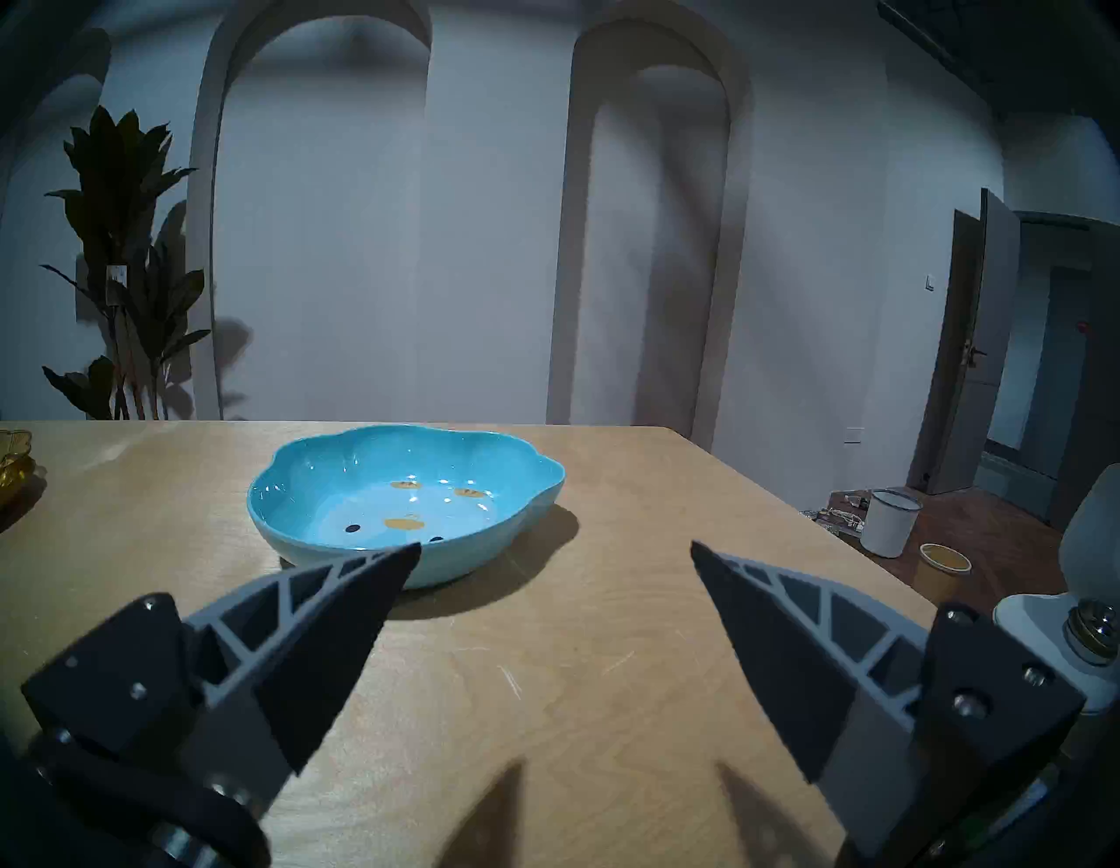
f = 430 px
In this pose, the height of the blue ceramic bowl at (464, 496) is five centimetres.
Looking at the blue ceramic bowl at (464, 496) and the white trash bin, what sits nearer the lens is the blue ceramic bowl.
